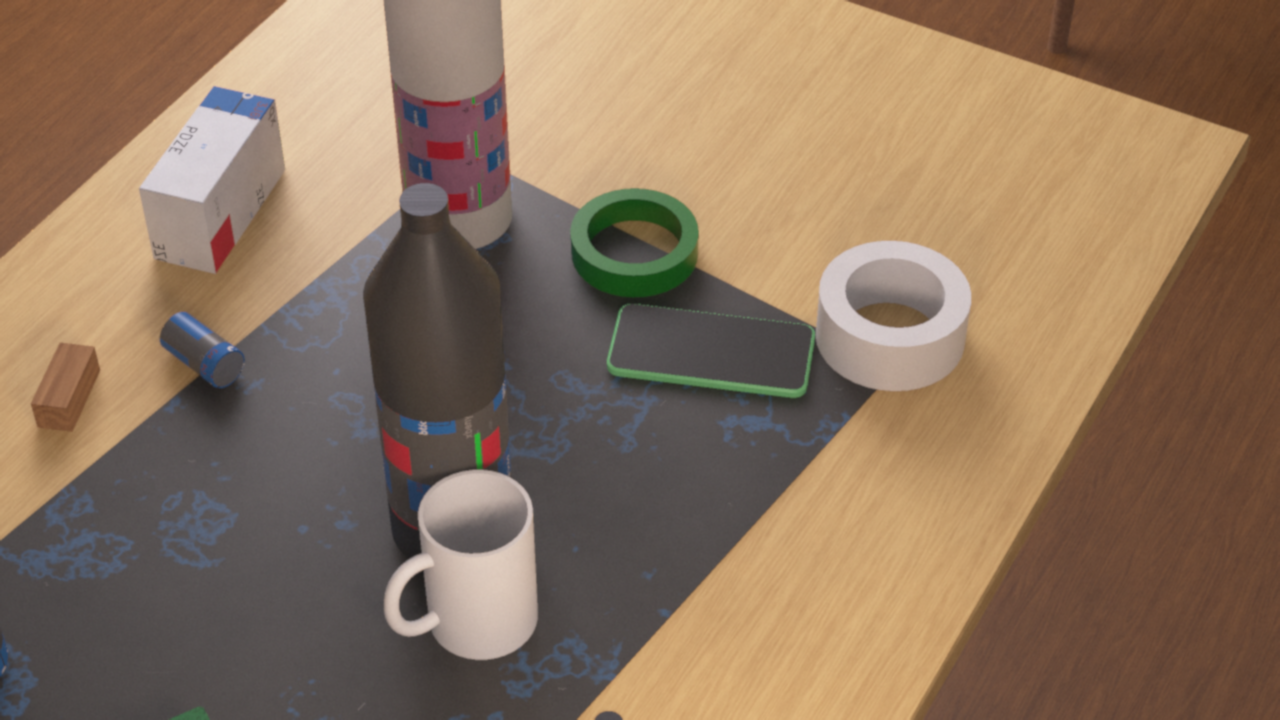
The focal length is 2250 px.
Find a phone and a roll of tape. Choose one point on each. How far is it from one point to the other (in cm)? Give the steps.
Phone: pixel (711, 350), depth ≈ 172.1 cm
Roll of tape: pixel (891, 347), depth ≈ 167.0 cm
Offset in the image plane ≈ 13.2 cm
Depth offset = 172.1 - 167.0 = 5.1 cm
Total distance = sqrt(offset in the image plane^2 + depth offset^2) = sqrt(13.2^2 + 5.1^2) = 14.2 cm
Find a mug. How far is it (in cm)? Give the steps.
Pixel: (473, 586)
Edge pixels: (446, 647), (508, 477)
Size in pixels = sqrt((508 - 446)^2 + (647 - 477)^2) = 181 px
Actual size ≈ 12.7 cm
Depth = focal length * actual size / size in pixels = 2250 * 12.7 / 181 = 157.9 cm
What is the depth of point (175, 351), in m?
1.704
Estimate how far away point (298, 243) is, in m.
1.817
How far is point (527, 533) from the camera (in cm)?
146.7
